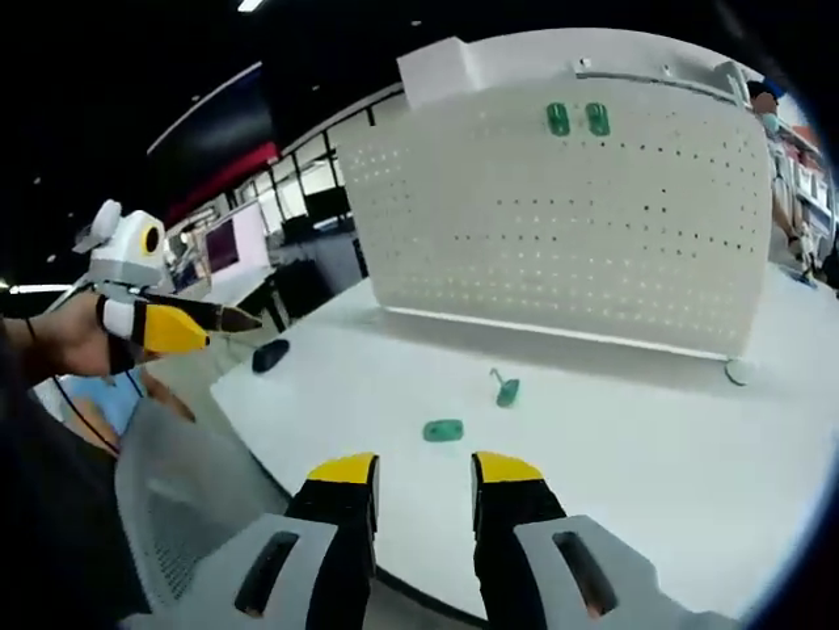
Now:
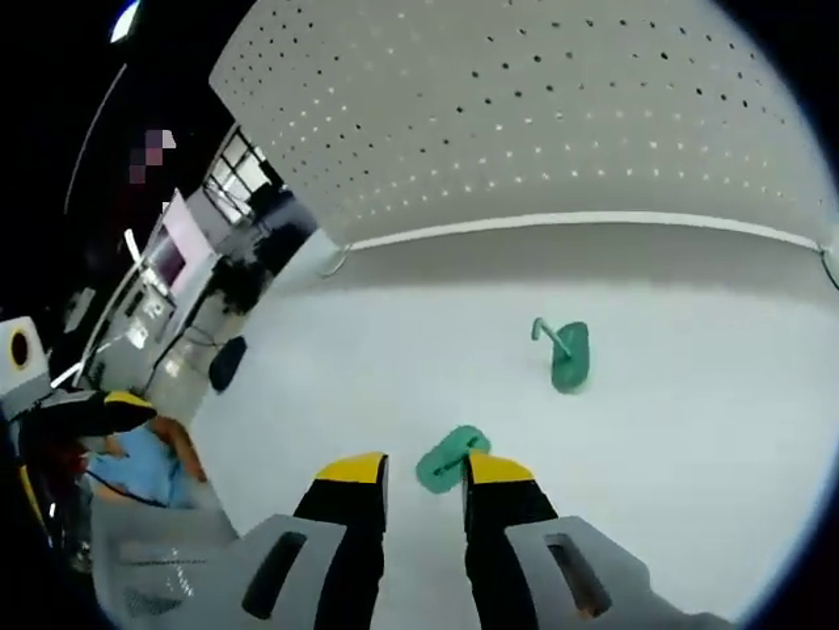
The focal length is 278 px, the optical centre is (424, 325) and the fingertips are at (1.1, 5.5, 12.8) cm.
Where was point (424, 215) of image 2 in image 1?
[446, 305]
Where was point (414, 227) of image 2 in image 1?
[436, 311]
